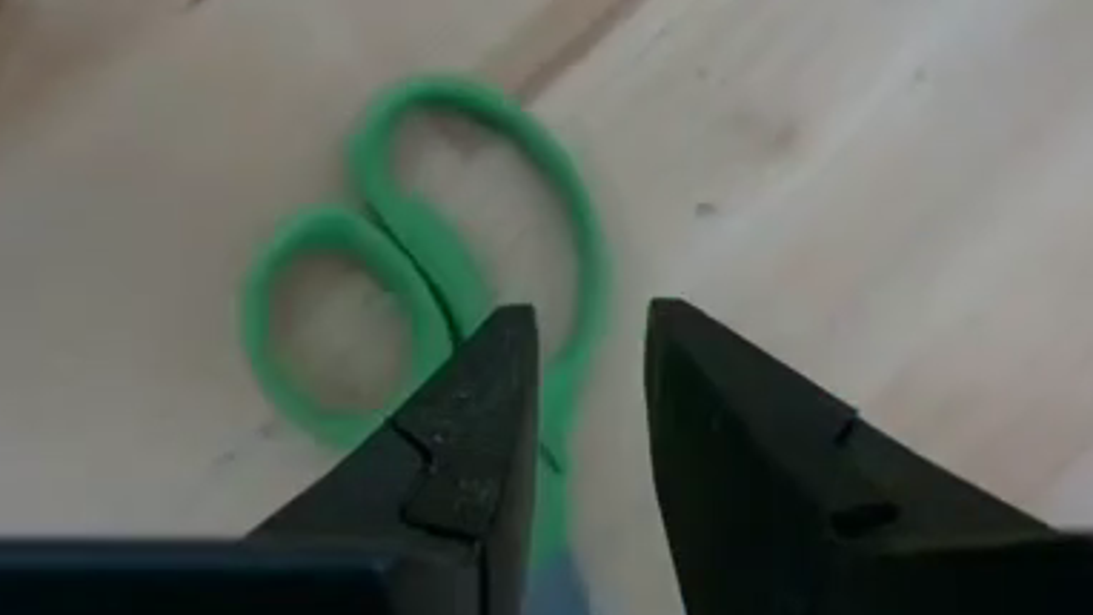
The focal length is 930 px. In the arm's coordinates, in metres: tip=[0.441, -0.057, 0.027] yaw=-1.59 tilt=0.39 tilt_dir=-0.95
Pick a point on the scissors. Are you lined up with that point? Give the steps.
Scissors: at (399, 238)
Where the gripper would land: (491, 271)
Error right in the image: about -0.015 m
Error up in the image: about 0.006 m
Image right, in the arm's axes = (cos(yaw), sin(yaw)) = (cos(-1.59), sin(-1.59)) = (-0.019, -1.000)
Image up, in the arm's axes = (-sin(yaw), cos(yaw)) = (1.000, -0.019)
Move = error right * image right + error up * image up = -0.015 * (-0.019, -1.000) + 0.006 * (1.000, -0.019) = (0.006, 0.015) m
Goal = tip + move = (0.441, -0.057) + (0.006, 0.015) = (0.447, -0.042) m
Length of the move = sqrt(0.006^2 + 0.015^2) = 0.016 m
Lined up (within 0.02 m)? 0.016 < 0.02, so yes
